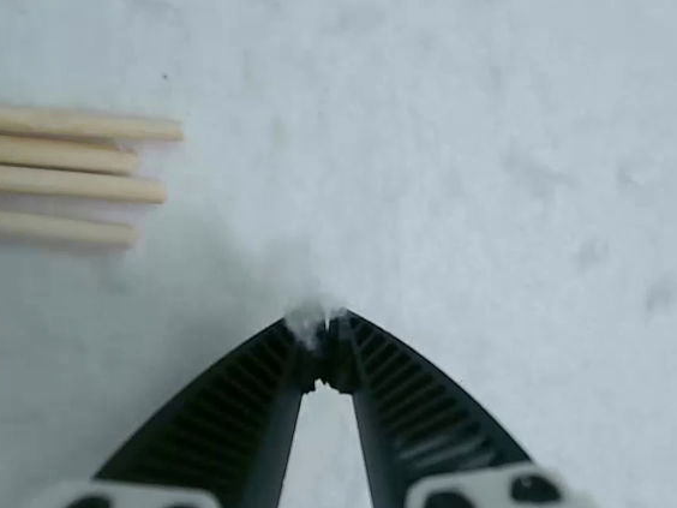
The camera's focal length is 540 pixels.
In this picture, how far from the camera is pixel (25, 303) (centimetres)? About 12.3 cm
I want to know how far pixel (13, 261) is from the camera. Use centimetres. About 12.3 cm
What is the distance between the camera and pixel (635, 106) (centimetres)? About 16.7 cm
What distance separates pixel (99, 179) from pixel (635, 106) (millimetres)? About 154 mm
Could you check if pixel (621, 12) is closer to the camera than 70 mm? No
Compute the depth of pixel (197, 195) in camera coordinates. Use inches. About 5.2 in
